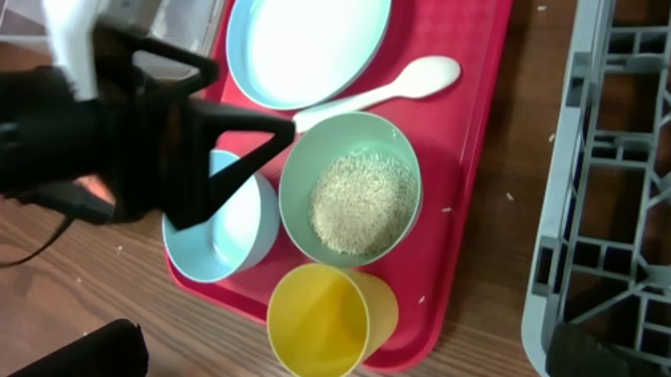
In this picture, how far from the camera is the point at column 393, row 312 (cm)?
31.9 cm.
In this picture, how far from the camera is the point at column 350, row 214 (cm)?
35.4 cm.
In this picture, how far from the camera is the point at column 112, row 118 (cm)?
19.9 cm.
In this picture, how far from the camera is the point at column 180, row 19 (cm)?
50.5 cm.
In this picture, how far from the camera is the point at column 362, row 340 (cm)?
33.6 cm.
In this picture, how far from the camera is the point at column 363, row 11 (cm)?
39.3 cm.
